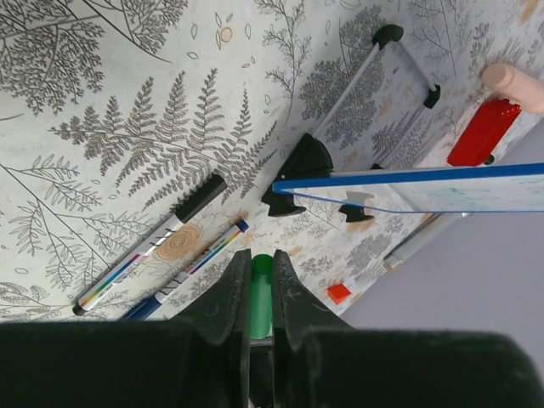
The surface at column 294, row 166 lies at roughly 30.1cm from the camera.
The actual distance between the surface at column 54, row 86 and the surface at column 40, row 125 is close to 2.0cm.
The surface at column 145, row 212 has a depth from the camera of 24.3cm.
